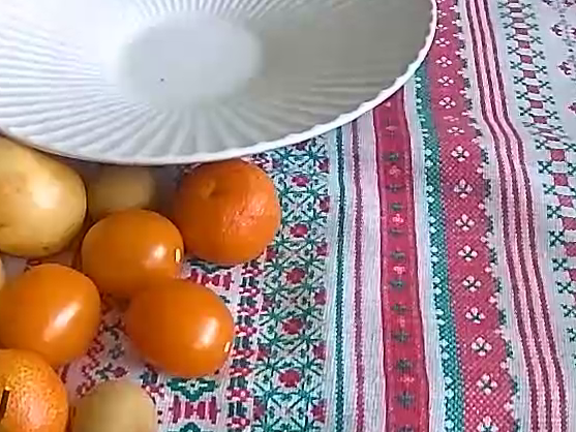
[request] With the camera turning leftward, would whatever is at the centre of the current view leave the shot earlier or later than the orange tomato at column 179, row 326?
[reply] earlier
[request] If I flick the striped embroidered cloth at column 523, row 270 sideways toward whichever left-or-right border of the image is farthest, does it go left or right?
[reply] left
